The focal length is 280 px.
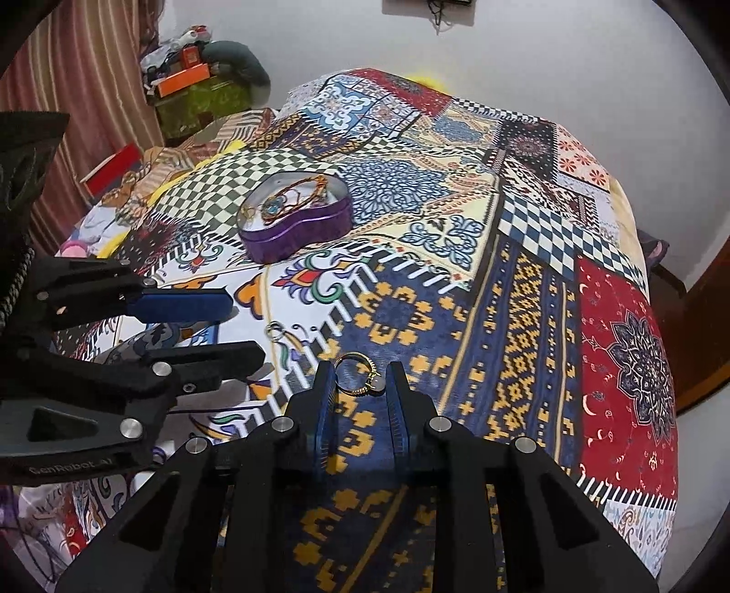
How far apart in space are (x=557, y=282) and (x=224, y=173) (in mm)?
383

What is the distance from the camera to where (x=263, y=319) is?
0.491 feet

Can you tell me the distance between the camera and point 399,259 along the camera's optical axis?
17.3 centimetres

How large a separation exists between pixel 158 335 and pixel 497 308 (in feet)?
0.686

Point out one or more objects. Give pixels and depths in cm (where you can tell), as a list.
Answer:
- gold ring [358, 377]
- patchwork bedspread [525, 274]: 18.4 cm

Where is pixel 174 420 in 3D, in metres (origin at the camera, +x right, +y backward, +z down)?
(-0.082, -0.100, 0.053)

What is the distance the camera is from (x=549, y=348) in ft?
0.474

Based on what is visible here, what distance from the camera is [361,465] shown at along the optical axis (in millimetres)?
94

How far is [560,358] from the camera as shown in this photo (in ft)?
0.459

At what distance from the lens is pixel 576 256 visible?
8.00 inches

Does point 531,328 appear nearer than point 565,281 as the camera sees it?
Yes

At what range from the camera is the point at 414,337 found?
13.8 cm

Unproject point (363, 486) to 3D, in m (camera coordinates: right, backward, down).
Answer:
(0.003, -0.086, 0.067)

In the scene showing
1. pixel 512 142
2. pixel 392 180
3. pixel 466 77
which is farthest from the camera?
pixel 466 77

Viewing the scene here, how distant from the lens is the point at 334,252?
0.591 feet

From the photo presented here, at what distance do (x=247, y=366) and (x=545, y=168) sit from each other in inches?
23.83

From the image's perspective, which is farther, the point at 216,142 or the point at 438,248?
the point at 216,142

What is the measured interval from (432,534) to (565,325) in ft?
0.534
